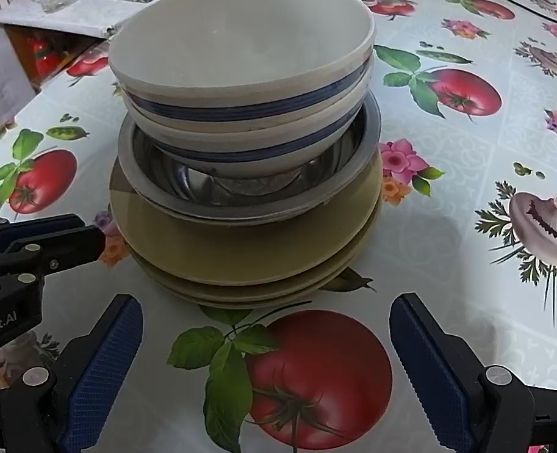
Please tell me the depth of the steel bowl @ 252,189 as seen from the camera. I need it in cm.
The steel bowl @ 252,189 sits about 15.9 cm away.
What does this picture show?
A stack of bowls and plates sits on a table with a printed covering, with black and blue gripper parts at the edges of the view.
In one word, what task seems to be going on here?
Stacking
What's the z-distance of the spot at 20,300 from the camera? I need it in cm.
The spot at 20,300 sits about 10.4 cm away.
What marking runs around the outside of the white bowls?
Dark blue horizontal stripes
